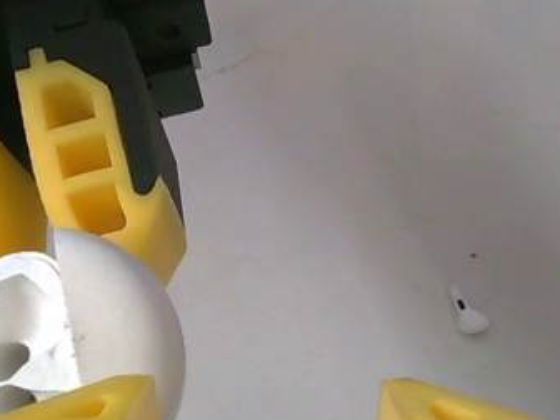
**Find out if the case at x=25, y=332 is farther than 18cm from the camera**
no

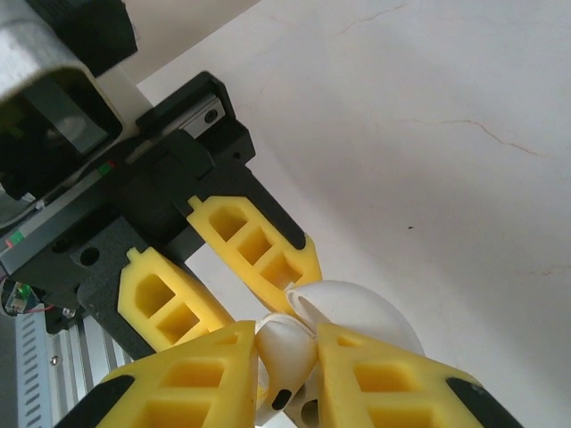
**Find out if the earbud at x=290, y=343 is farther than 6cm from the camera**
yes

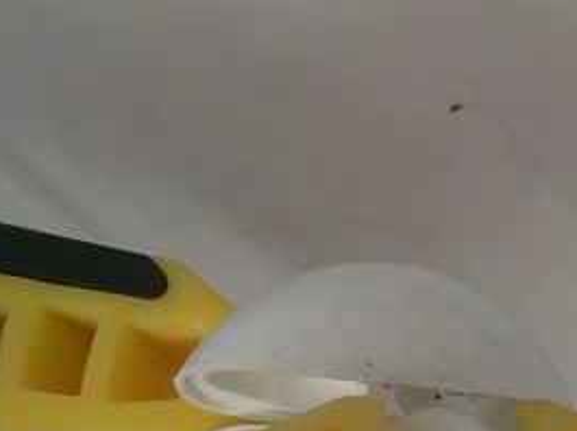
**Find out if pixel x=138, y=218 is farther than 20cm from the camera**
yes

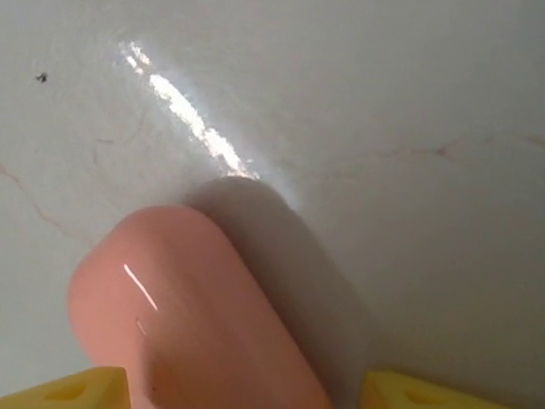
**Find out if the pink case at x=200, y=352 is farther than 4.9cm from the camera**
yes

